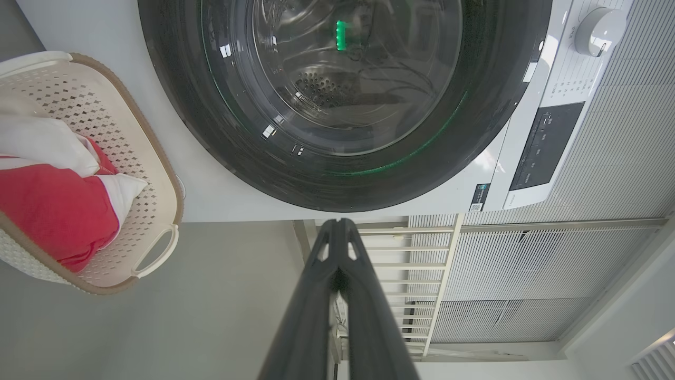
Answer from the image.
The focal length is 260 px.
distance camera the basket at (158, 159)
(Unit: meters) Leave out the unit. Answer: 0.45
Say how far the white railing at (401, 254) is from the control knob at (596, 32). (Unit: meters) Leave out the unit. Answer: 1.87
When you look at this picture and think about how far things are from the camera, which would you say is nearer, the white railing at (401, 254) or the spot at (523, 139)? Answer: spot at (523, 139)
If I'm looking through this camera, how far away is the control knob at (596, 32)? (Unit: meters) Leave out the unit. Answer: 0.40
